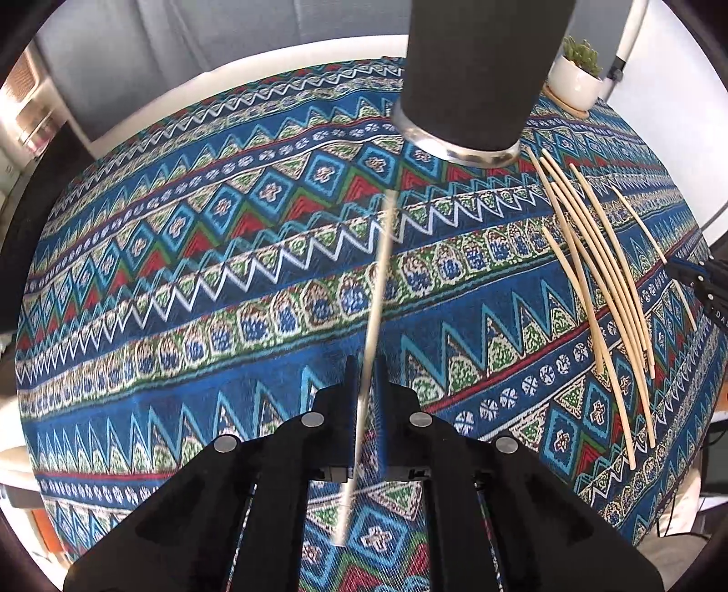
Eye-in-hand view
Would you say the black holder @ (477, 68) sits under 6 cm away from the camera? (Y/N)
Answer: N.
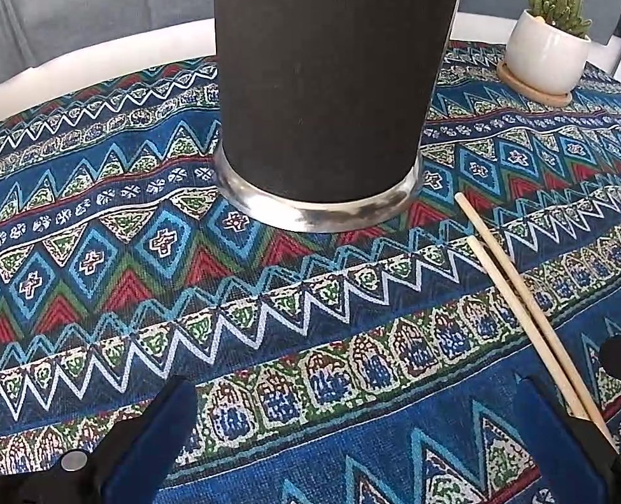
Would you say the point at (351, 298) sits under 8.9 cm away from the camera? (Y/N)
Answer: N.
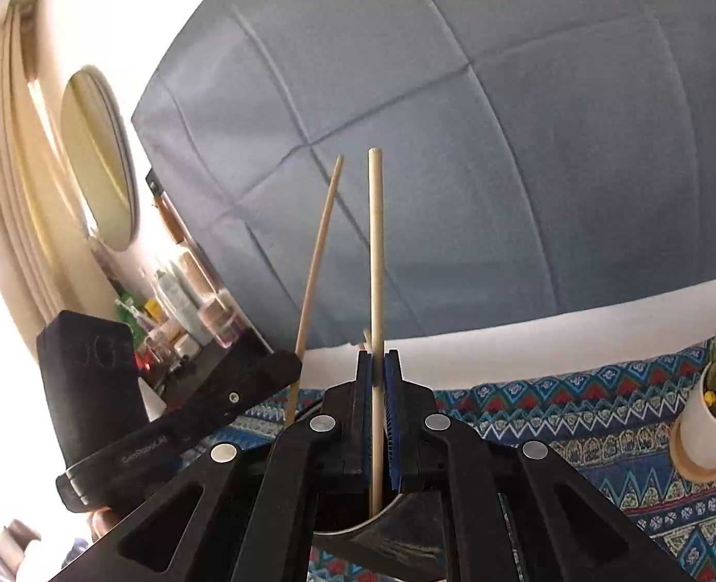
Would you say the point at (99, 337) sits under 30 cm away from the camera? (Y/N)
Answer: Y.
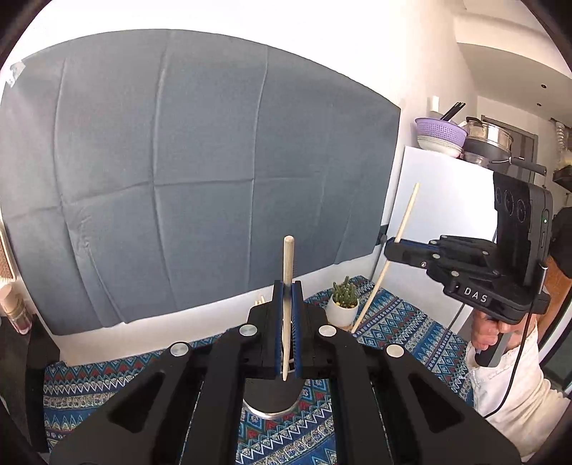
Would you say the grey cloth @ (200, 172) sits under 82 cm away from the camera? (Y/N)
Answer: Y.
